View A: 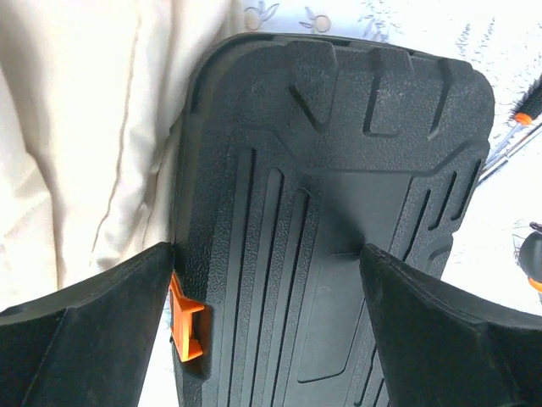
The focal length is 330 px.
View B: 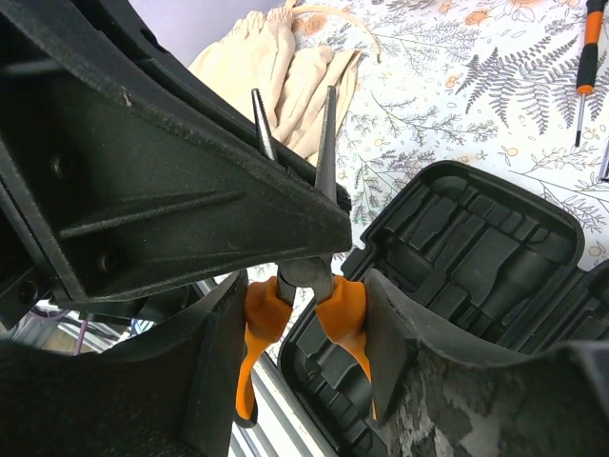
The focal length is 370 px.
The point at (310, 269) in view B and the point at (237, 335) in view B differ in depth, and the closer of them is the point at (237, 335) in view B.
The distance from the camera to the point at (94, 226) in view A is 14cm.
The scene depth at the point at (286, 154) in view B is 11cm.
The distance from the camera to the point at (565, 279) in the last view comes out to 25cm.
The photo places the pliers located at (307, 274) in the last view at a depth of 12cm.
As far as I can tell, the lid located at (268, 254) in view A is 13cm from the camera.
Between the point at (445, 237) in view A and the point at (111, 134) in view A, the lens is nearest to the point at (111, 134) in view A.
